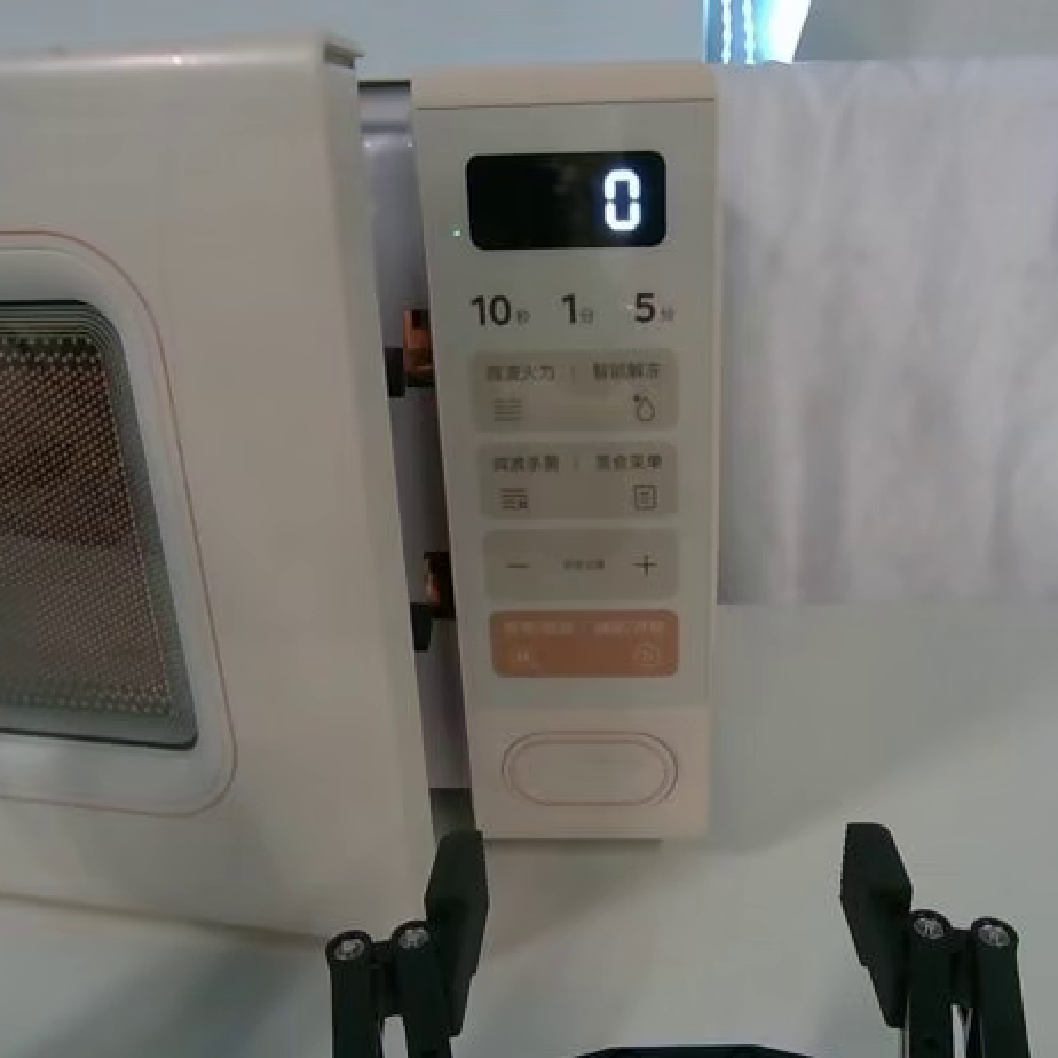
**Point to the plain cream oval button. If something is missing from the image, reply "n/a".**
(589, 772)

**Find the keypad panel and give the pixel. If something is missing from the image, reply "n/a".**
(571, 459)

